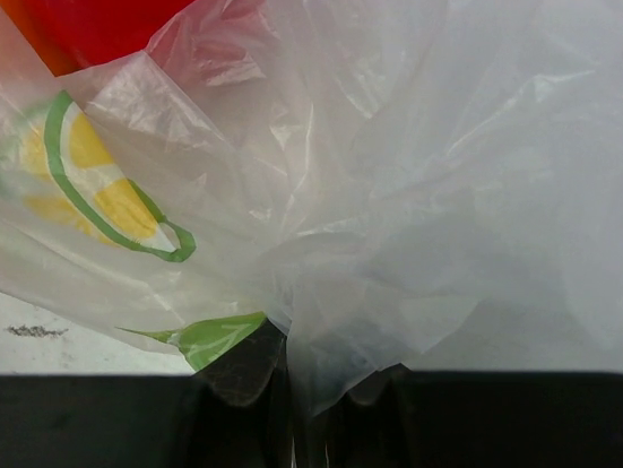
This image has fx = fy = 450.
1. Is distance camera to the point at <121, 6> smaller than 350 millimeters?
Yes.
2. How far is point <230, 174> from where the picture was taken? No need to be exact.
Roughly 164 millimeters from the viewpoint.
3. How far off is point <413, 252> from whoever took this picture? No need to be exact.
Close to 151 millimeters.
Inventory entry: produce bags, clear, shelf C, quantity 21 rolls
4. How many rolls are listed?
The entry lists 21 rolls.
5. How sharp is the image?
Somewhat soft and hazy
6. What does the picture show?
A dark gripper at the bottom of the view is pinching a translucent plastic bag printed with a yellow and green design, with something red at the top left.
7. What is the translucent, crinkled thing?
A plastic bag
